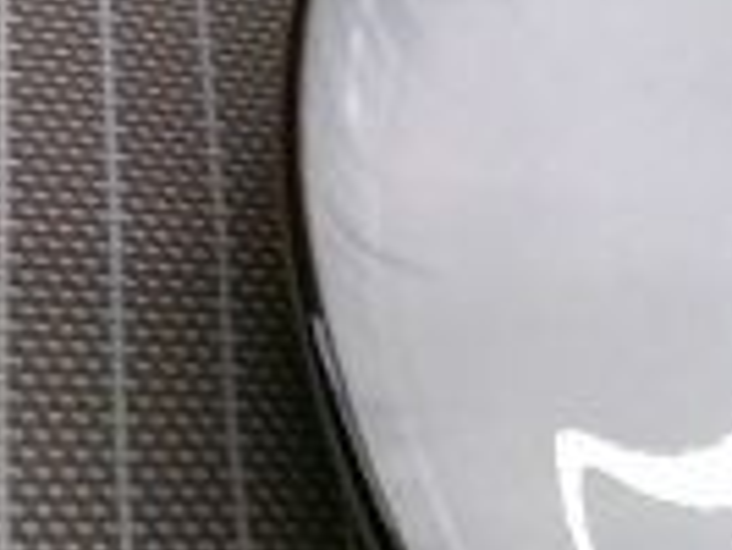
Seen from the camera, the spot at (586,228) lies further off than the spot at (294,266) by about 0.054 metres.
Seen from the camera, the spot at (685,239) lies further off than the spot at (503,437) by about 0.030 metres.
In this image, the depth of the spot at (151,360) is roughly 0.129 metres.
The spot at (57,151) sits 0.134 metres from the camera.
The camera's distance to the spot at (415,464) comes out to 0.124 metres.
